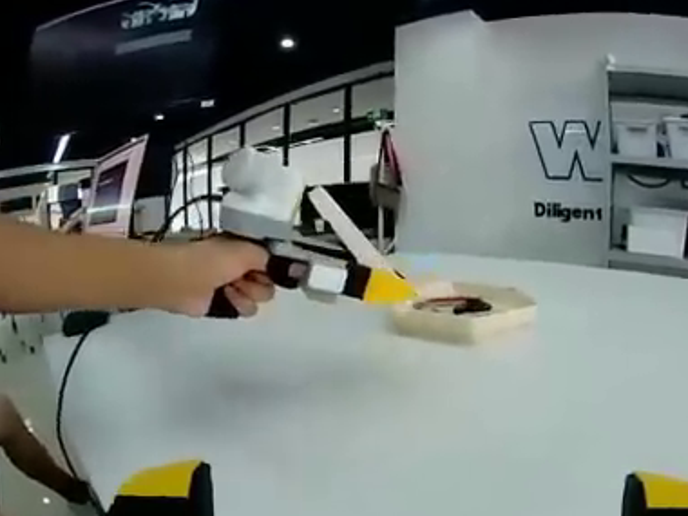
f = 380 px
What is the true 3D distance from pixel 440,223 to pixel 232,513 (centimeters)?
279.8 centimeters
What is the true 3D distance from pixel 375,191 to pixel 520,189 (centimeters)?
104.5 centimeters
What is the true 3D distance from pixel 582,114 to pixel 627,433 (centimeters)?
267.8 centimeters
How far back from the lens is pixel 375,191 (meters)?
2.744 meters
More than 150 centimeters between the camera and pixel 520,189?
yes
